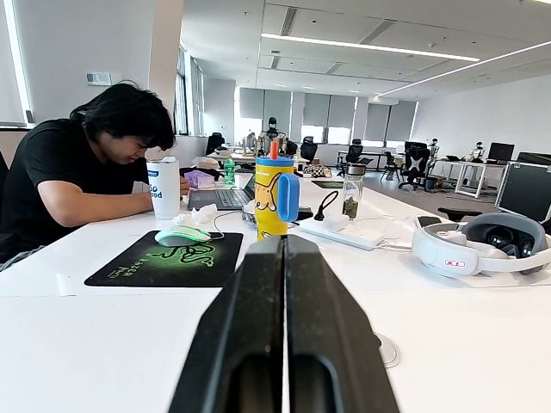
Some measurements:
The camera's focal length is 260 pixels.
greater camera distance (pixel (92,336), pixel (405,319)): pixel (405,319)
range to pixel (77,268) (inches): 19
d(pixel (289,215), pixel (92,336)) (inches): 14
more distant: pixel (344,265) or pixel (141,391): pixel (344,265)
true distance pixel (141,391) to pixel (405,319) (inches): 14
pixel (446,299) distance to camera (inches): 17
